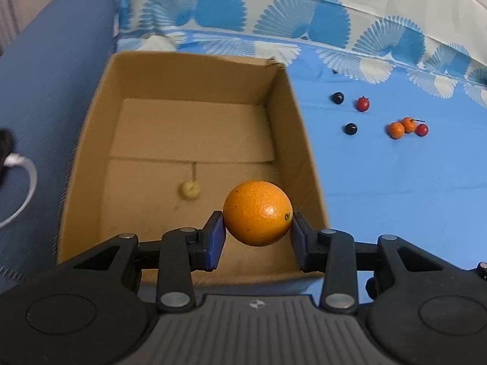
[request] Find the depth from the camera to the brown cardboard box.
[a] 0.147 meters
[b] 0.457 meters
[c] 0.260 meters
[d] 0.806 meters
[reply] b
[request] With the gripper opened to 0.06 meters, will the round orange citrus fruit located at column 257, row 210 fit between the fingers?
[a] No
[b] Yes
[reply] b
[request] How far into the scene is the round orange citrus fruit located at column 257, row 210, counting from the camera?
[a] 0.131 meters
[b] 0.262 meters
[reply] a
